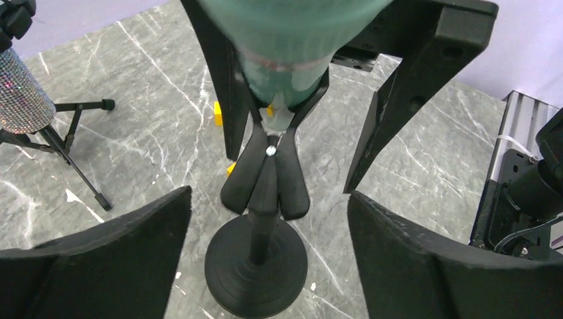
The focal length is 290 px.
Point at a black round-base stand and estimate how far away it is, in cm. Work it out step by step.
Location: (255, 289)
Opposite edges: (205, 260), (306, 274)
Apparent span = √((306 - 205)² + (274 - 260)²) = 102 px
Actual span ≈ 10.6 cm
Depth = focal length × actual span / apparent span = 290 × 10.6 / 102 = 30.1 cm
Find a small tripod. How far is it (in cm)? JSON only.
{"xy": [59, 146], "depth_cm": 31.7}
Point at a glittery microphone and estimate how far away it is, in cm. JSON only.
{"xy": [26, 104], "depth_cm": 21.2}
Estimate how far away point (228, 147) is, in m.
0.197
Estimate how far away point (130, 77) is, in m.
0.467
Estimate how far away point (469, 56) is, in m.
0.114
